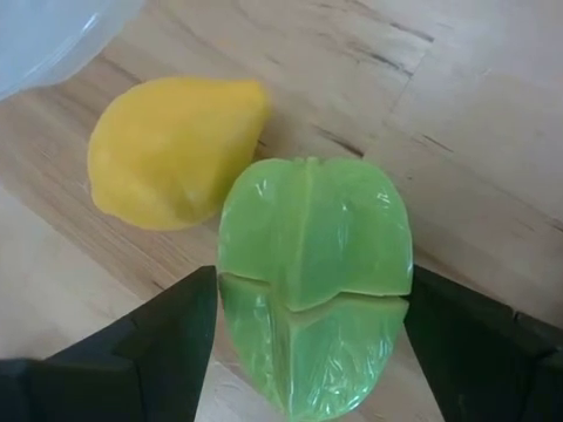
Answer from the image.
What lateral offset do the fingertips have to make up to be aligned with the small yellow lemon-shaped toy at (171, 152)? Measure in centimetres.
3.7 centimetres left or so.
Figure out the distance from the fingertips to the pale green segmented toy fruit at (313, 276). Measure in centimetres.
Estimated at 2.4 centimetres.
